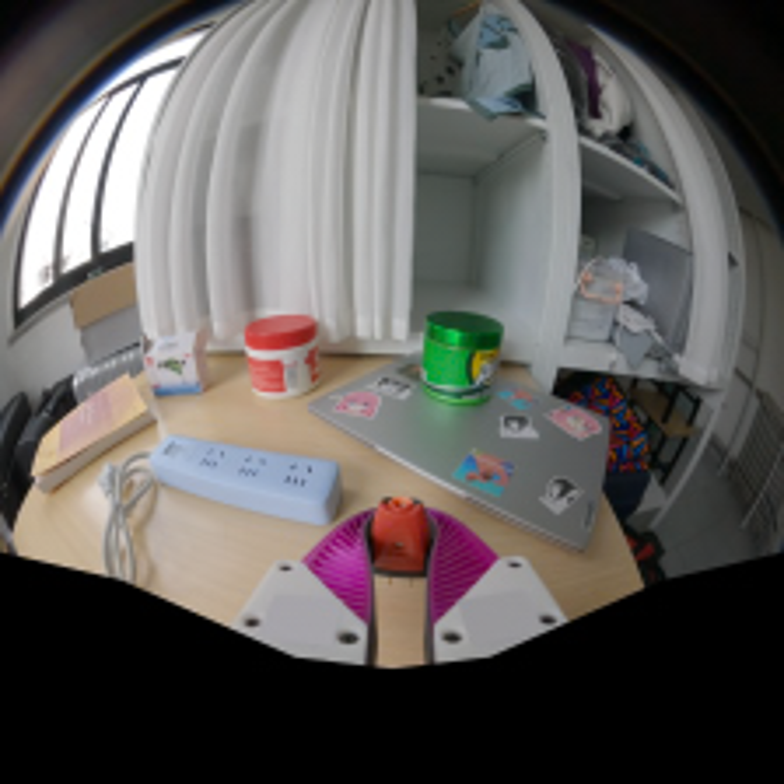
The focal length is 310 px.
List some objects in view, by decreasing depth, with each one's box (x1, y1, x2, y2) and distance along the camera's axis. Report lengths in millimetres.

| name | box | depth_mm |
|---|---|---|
| colorful patterned bag | [567, 378, 651, 472] | 557 |
| clear plastic bag | [602, 256, 648, 304] | 442 |
| small white box | [144, 329, 206, 396] | 353 |
| white jar with red lid | [245, 315, 318, 399] | 343 |
| green jar | [424, 312, 504, 406] | 312 |
| silver laptop | [308, 354, 609, 550] | 259 |
| blue power strip | [150, 438, 340, 525] | 208 |

